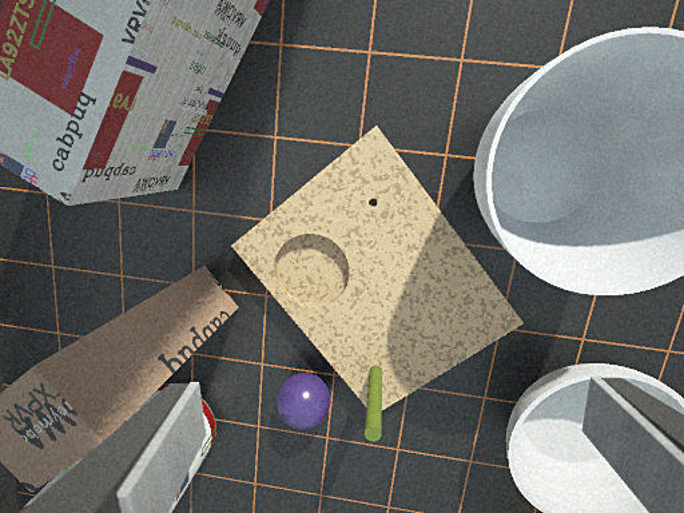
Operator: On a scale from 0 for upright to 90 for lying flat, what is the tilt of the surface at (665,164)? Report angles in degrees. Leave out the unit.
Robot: 12
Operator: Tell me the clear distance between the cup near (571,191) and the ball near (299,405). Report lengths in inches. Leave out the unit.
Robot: 4.6
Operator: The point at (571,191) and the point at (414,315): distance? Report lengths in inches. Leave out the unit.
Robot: 3.7
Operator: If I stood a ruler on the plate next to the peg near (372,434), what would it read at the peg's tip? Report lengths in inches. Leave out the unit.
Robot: 1.9
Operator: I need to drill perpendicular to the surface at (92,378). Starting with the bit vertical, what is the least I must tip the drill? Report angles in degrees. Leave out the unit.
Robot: 90
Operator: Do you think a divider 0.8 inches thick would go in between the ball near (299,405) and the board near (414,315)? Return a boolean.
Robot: false
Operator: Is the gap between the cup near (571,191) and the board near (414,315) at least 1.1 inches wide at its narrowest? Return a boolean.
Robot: false
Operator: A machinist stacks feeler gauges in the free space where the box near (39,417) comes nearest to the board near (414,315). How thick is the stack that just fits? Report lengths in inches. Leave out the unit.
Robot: 0.9
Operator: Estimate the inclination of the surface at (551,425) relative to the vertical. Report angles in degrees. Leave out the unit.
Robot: 90
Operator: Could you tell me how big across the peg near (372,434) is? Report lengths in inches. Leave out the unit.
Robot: 0.3
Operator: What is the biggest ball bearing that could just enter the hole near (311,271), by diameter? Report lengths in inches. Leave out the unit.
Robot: 1.5
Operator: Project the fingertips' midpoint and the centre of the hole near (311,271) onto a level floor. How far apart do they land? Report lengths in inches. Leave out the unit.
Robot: 1.6
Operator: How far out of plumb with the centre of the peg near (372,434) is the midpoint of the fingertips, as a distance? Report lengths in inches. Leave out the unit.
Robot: 1.9
